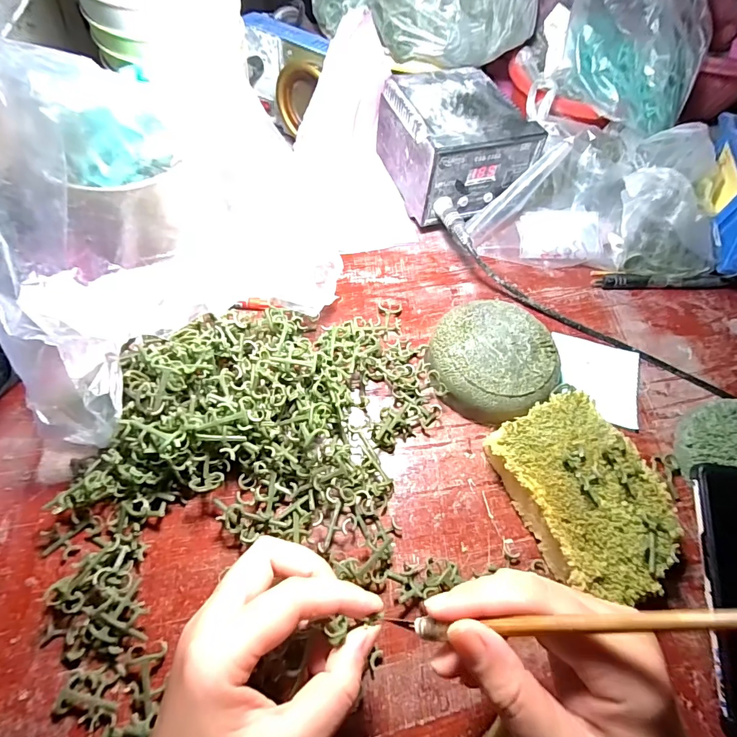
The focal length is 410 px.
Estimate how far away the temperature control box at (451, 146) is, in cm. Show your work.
Endpoints: (377, 140), (546, 140)
True size ≈ 17.6 cm
Size in the image = 546 − 377 = 169 px
Distance from the camera = focal length × true size / size in the image = 410 × 17.6 / 169 = 42.7 cm
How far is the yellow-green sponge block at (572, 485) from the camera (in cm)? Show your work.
Endpoints: (536, 404), (644, 601)
True size ≈ 16.0 cm
Size in the image = √((644 − 536)² + (601 − 404)²) = 225 px
Distance from the camera = focal length × true size / size in the image = 410 × 16.0 / 225 = 29.2 cm
